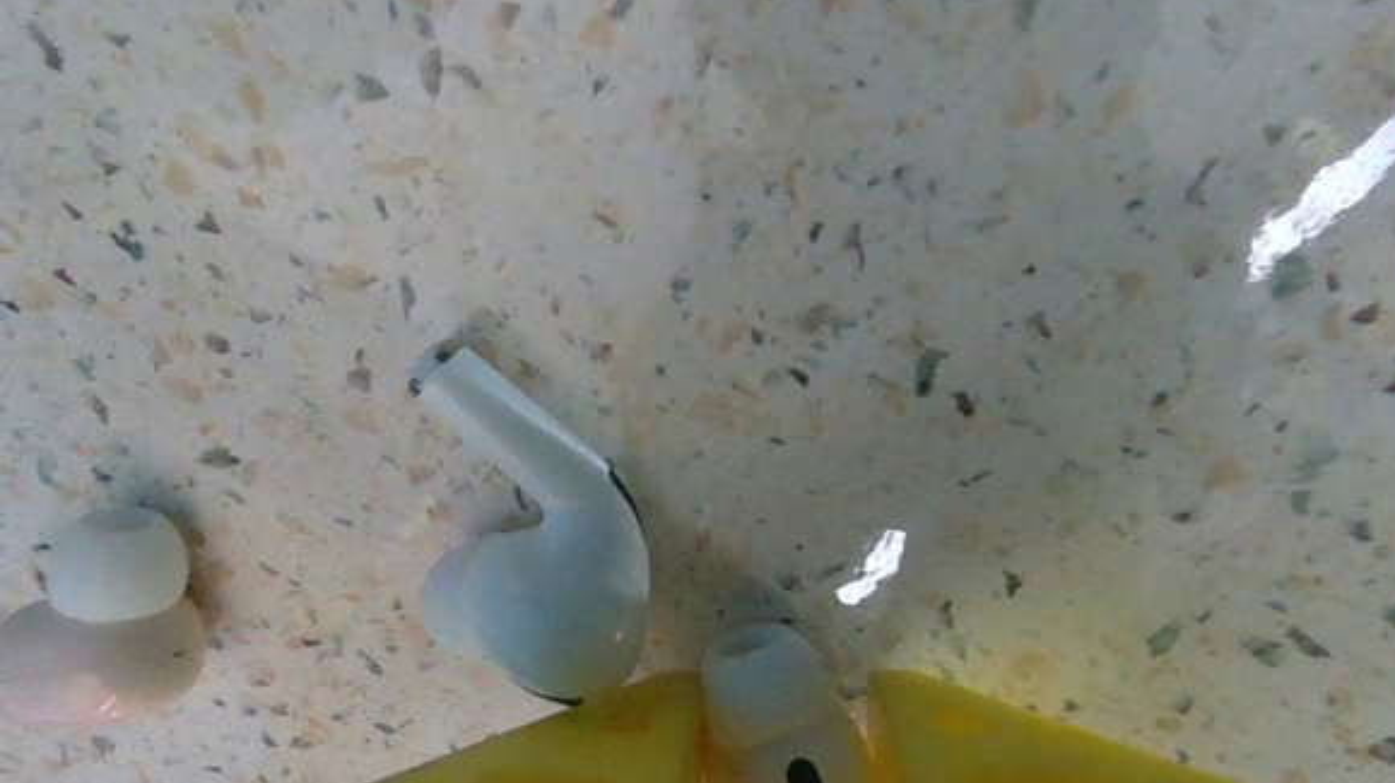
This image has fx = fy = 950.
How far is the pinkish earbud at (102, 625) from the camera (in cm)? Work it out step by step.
True span ~ 2.2 cm
Opposite edges: (102, 511), (102, 721)
Apparent span = 721 - 511 = 210 px
Depth = focal length * true span / apparent span = 950 * 2.2 / 210 = 10.0 cm
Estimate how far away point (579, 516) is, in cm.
8.3
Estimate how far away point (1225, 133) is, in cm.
6.5
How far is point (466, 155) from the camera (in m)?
0.076
